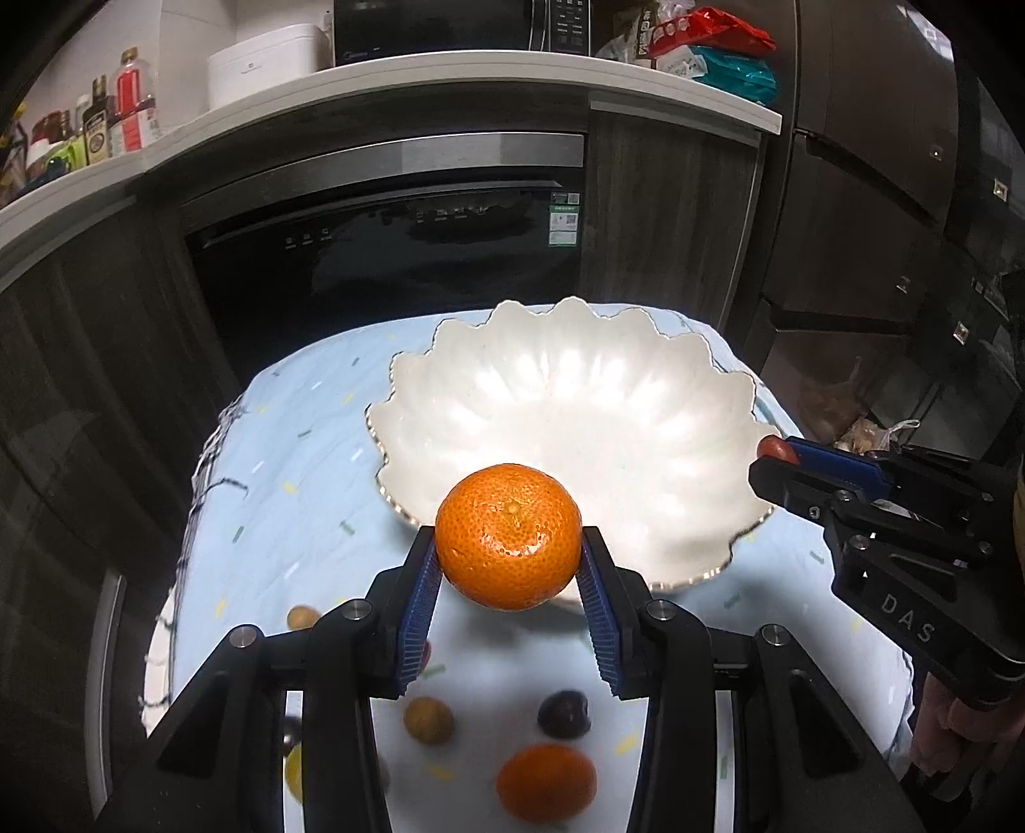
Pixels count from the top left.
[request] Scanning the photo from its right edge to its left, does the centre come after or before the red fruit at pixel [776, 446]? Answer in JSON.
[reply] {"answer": "after"}
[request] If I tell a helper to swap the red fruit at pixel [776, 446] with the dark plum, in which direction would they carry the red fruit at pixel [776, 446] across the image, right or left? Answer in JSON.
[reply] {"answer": "left"}
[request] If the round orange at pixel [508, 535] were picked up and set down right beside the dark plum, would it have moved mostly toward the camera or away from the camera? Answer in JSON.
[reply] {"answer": "away from the camera"}
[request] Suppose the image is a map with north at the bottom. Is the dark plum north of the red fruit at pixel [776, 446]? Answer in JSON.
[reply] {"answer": "yes"}
